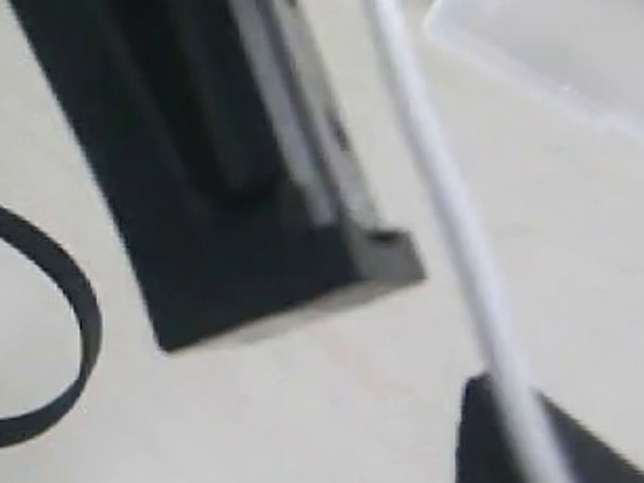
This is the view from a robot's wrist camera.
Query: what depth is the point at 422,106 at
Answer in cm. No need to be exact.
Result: 25 centimeters
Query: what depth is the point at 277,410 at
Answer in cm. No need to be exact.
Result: 30 centimeters
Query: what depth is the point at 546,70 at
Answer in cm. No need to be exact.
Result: 23 centimeters
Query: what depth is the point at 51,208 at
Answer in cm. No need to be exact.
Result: 33 centimeters
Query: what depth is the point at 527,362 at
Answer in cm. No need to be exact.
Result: 25 centimeters
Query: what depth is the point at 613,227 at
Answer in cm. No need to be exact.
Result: 23 centimeters
